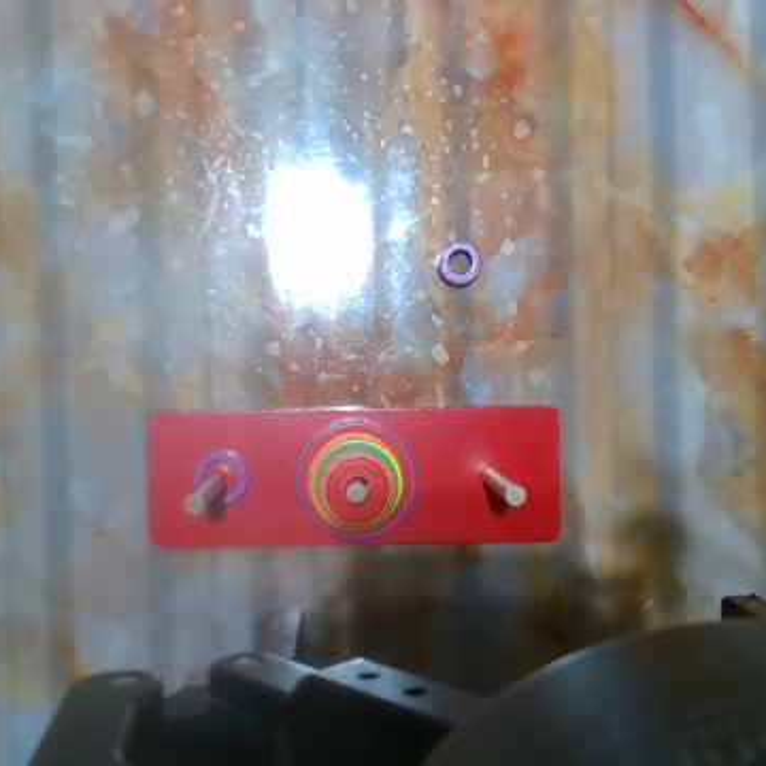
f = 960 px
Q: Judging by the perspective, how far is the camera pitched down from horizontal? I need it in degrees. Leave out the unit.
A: 88
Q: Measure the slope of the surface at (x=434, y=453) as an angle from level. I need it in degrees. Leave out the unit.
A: 5
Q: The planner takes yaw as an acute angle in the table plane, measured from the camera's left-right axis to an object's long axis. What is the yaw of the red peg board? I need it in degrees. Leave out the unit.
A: 1
